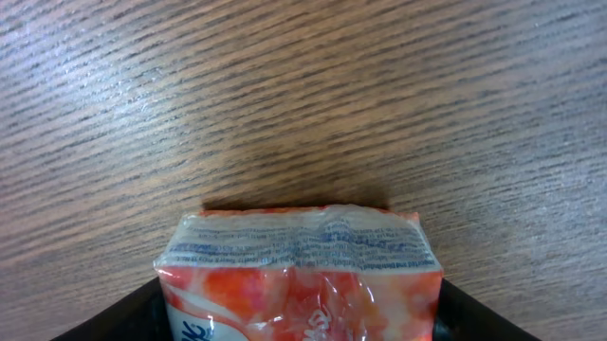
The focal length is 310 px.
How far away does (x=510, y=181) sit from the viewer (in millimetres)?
96

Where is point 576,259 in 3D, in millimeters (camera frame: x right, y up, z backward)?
(94, -31, -104)

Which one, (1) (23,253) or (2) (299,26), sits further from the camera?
(1) (23,253)

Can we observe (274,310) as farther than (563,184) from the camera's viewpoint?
No

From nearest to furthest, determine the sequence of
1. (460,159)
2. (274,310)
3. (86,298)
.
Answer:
(274,310) → (460,159) → (86,298)

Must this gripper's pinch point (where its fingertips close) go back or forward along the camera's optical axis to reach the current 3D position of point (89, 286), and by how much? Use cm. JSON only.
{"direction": "forward", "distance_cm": 2.1}

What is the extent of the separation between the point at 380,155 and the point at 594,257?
83 millimetres

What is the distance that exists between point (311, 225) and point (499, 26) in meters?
0.074

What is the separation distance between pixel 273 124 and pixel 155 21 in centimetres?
4.3

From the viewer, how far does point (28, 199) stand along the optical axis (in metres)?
0.104

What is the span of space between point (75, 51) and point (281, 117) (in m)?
0.062

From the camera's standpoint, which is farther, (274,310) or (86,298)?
(86,298)

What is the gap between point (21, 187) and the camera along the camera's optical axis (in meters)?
0.102

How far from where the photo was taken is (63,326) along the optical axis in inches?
4.84

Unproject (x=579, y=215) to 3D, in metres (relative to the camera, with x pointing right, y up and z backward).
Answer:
(0.091, -0.015, -0.099)

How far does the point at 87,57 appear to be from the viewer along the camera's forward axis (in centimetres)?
8.7

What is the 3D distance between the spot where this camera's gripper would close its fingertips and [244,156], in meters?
0.043

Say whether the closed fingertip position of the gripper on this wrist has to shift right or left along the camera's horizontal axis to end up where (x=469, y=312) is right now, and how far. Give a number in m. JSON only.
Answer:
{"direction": "right", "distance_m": 0.037}

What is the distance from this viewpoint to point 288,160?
9.6cm

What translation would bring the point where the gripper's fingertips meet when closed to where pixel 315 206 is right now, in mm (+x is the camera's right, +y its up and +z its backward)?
(5, 23, -6)

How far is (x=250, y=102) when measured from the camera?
0.296ft

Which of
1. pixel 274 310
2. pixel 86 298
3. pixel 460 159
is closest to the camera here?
pixel 274 310

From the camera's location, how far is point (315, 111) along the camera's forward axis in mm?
91

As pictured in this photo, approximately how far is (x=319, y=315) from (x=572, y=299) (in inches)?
4.01

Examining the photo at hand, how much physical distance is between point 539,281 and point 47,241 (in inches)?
6.92

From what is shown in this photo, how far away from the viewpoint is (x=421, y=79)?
0.086 m

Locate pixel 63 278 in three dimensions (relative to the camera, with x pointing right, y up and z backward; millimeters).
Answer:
(-89, -41, -114)
